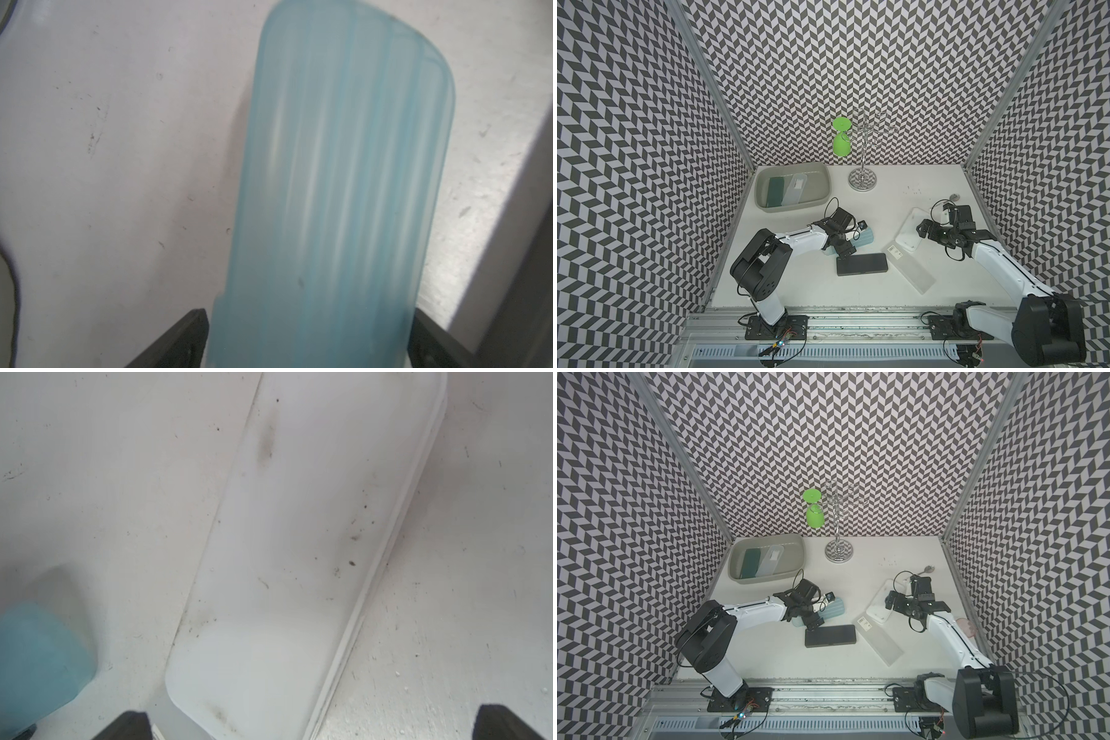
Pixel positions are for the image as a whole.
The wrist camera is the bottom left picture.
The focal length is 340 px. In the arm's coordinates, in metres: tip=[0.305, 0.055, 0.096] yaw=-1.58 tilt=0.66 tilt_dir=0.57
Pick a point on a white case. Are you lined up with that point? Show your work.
White case: at (316, 524)
Spot straight below the gripper: (346, 653)
Error right in the picture ≈ -0.012 m
Error up in the picture ≈ 0.054 m
Picture right, in the arm's axes = (cos(yaw), sin(yaw)) = (cos(-1.58), sin(-1.58)) = (-0.009, -1.000)
Picture up, in the arm's axes = (-sin(yaw), cos(yaw)) = (1.000, -0.009)
Move = error right × picture right + error up × picture up = -0.012 × (-0.009, -1.000) + 0.054 × (1.000, -0.009) = (0.054, 0.012) m
Goal = tip + move = (0.305, 0.055) + (0.054, 0.012) = (0.359, 0.067) m
Distance to move = √(0.054² + 0.012²) = 0.055 m
Lined up (within 0.02 m)? 0.055 ≥ 0.02, so no
